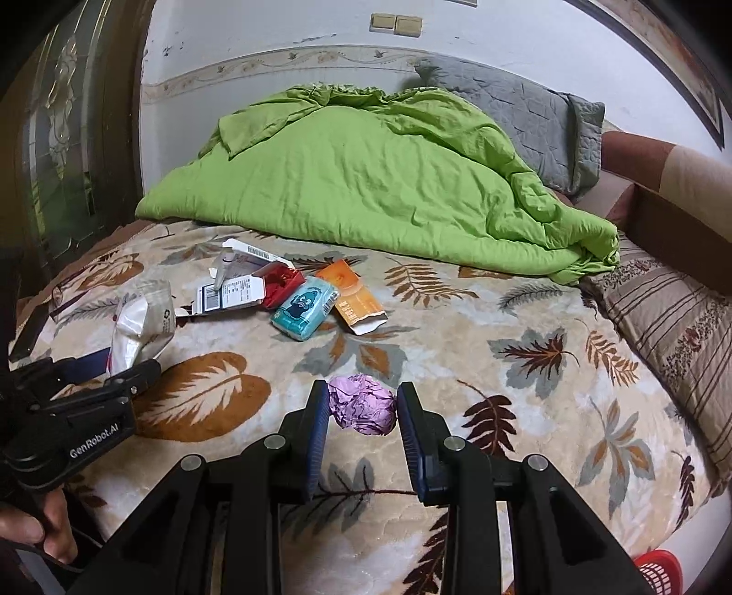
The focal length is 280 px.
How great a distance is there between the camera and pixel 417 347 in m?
0.319

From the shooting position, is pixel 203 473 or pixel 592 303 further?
pixel 592 303

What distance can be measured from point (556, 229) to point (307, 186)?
55.9 cm

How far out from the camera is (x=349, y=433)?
0.219m

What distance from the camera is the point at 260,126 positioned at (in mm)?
561

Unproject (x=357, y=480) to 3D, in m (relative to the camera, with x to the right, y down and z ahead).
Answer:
(-0.003, 0.122, 0.184)

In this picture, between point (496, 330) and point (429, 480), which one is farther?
point (496, 330)

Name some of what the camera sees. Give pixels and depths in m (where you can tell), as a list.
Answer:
- teal tissue pack (304,311): 0.313 m
- green duvet (366,183): 0.579 m
- white barcode box (238,284): 0.306 m
- grey pillow (526,115): 0.580 m
- orange carton (355,293): 0.347 m
- red basket (659,572)

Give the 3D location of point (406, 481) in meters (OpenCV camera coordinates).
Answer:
(0.034, 0.126, 0.186)

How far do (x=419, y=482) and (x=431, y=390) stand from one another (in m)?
0.207

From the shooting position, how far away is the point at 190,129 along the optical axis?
795 millimetres

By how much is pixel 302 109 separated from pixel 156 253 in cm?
50.7

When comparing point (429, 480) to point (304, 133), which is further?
point (304, 133)

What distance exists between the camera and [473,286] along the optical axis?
1.481ft

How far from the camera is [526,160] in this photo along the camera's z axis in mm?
652

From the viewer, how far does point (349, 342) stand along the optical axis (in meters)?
0.323

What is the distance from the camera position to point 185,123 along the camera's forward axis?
777mm

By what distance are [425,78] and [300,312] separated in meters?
0.830
